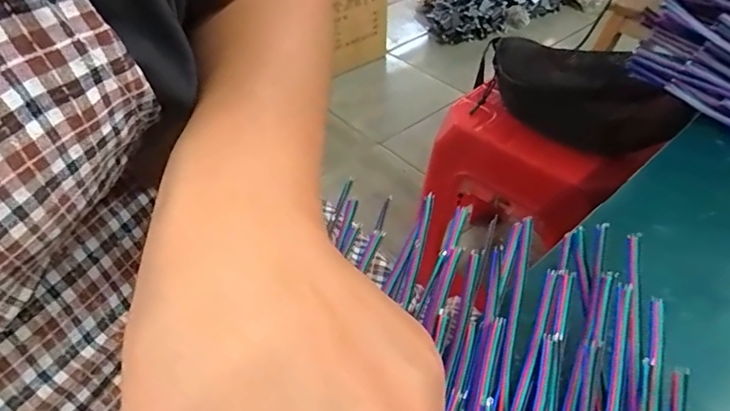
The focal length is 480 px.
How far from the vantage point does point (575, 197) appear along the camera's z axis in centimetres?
61.9

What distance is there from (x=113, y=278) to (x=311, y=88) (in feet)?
0.376

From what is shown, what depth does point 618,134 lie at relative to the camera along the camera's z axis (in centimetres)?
59.5

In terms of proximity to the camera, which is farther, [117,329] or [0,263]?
[117,329]

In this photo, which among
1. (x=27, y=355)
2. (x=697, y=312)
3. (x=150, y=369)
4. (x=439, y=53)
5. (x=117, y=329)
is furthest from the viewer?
(x=439, y=53)

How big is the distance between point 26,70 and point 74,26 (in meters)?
0.016

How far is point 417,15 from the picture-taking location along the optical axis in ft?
6.895

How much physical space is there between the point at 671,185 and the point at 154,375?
29.2 cm

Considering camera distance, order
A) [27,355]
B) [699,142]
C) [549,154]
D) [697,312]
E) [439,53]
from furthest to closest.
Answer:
[439,53] → [549,154] → [699,142] → [697,312] → [27,355]

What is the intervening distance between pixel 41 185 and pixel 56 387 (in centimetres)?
8.6

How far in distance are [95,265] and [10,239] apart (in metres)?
0.064

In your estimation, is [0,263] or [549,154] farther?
[549,154]

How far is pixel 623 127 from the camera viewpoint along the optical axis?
0.583 m

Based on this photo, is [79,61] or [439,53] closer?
[79,61]

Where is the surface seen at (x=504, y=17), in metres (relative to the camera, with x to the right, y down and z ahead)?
(0.570, -0.769, 1.958)

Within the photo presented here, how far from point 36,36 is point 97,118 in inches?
1.01

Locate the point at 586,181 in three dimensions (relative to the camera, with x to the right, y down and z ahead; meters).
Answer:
(0.283, -0.031, 0.613)

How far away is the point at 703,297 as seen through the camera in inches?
8.92

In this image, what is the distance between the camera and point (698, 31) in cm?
31.5

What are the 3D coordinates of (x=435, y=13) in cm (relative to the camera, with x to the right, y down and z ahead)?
(28.3, -77.8, 193.9)

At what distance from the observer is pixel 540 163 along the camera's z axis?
646 millimetres

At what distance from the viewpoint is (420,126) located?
159.5 cm

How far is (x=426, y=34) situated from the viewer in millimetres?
1942
